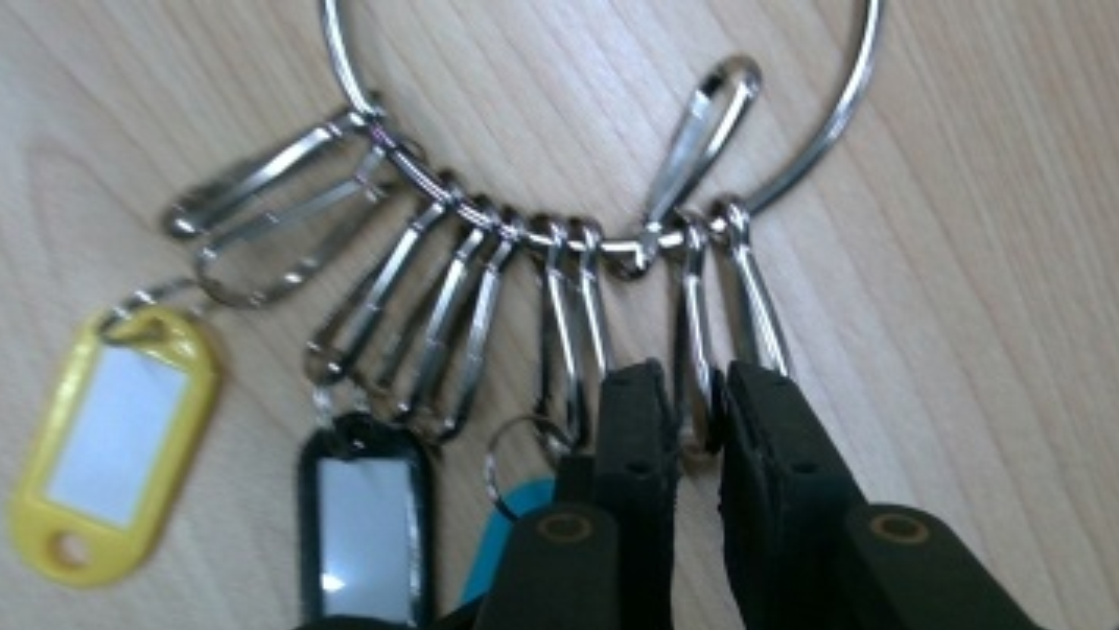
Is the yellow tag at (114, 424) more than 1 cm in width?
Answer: Yes
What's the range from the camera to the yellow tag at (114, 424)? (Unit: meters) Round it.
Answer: About 0.11 m
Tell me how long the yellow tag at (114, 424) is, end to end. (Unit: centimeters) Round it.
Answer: About 5 cm
